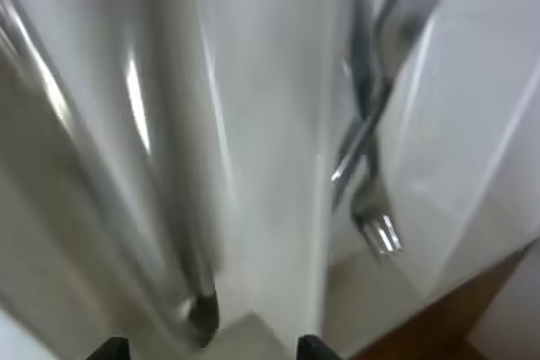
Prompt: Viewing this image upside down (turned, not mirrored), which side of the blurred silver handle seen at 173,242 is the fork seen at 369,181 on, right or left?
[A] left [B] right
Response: [A]

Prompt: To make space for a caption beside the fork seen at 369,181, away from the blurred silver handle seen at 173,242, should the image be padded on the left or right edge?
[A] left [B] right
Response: [B]

